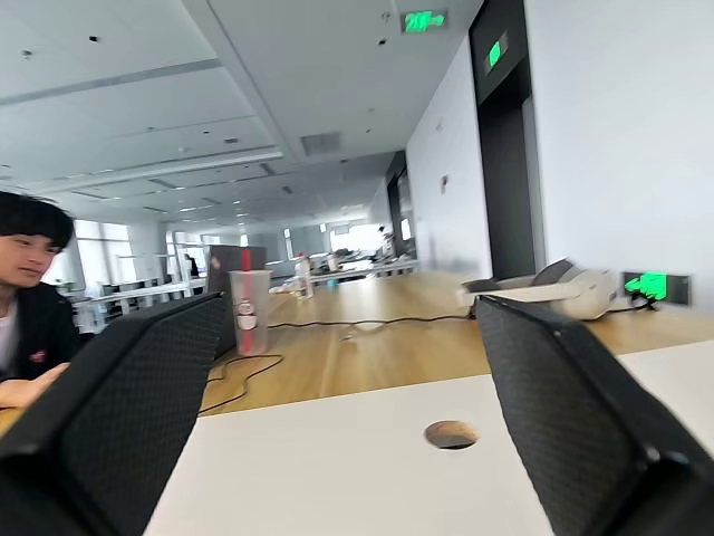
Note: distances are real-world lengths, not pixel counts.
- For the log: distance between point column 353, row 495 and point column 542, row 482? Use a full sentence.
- The straight-line distance between point column 353, row 495 and point column 542, row 482 is 8.9 in.
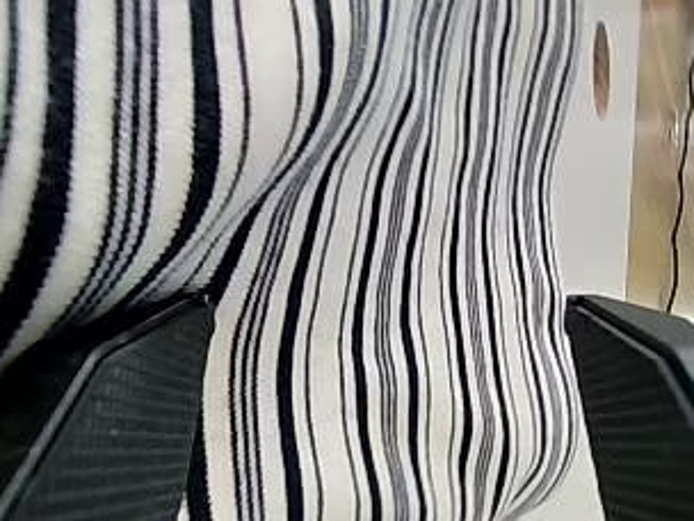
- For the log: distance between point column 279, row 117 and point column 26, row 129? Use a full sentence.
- The straight-line distance between point column 279, row 117 and point column 26, row 129 is 1.4 in.
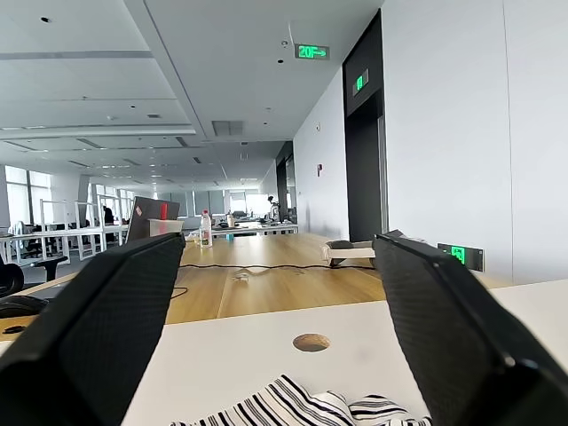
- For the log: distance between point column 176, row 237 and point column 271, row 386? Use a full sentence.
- The straight-line distance between point column 176, row 237 and point column 271, row 386 is 8.9 in.
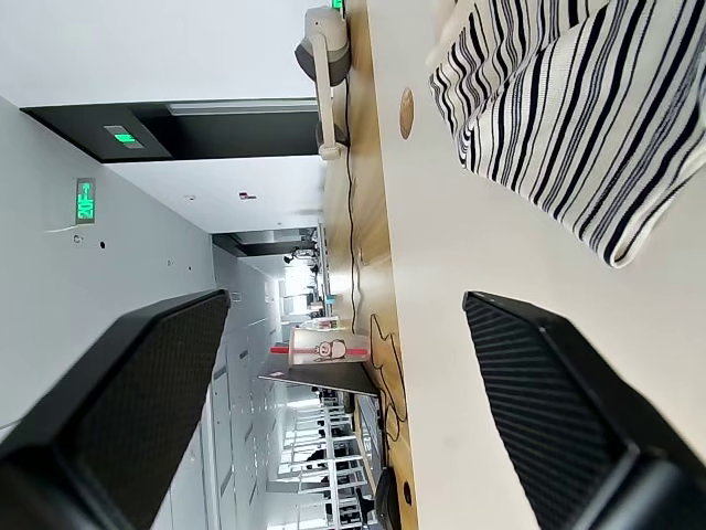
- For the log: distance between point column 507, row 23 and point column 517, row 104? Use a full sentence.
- The straight-line distance between point column 507, row 23 and point column 517, row 104 is 2.0 in.
